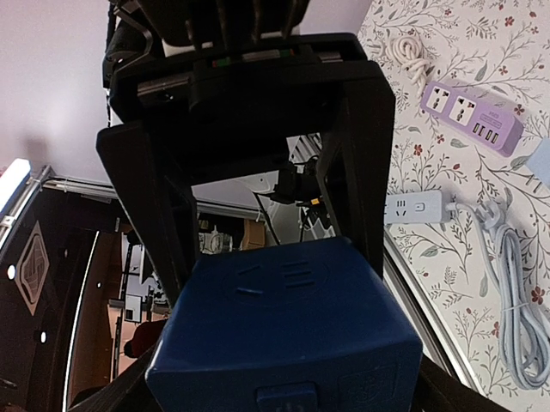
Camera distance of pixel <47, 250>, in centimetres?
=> Somewhere near 326.7 cm.
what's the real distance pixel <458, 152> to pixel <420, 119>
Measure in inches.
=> Approximately 3.9 in.
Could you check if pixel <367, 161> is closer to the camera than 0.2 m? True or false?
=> True.
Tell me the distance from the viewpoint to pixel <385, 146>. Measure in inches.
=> That's 3.7 in.
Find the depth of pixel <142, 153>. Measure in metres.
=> It's 0.086 m away.
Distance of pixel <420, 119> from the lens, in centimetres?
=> Depth: 41.7 cm.
